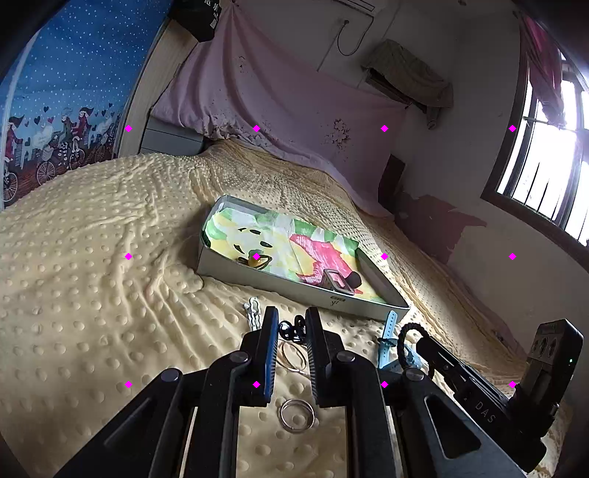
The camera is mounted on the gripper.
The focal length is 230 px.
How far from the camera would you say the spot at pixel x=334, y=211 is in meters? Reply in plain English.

Estimated at 0.90 m.

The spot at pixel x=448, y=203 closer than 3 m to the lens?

Yes

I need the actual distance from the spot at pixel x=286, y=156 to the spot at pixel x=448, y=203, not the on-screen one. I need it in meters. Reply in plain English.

Somewhere around 1.08 m.

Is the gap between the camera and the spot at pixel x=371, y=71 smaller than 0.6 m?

No

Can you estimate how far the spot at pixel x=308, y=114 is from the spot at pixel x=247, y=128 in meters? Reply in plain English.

About 0.51 m, straight-line.

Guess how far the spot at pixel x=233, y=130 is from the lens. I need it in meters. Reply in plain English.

I'd say 1.16 m.

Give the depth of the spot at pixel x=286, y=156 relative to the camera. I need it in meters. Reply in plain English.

Its depth is about 1.25 m.

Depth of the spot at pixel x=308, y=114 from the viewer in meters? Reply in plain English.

It's roughly 1.42 m from the lens.

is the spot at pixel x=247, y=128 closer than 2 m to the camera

Yes

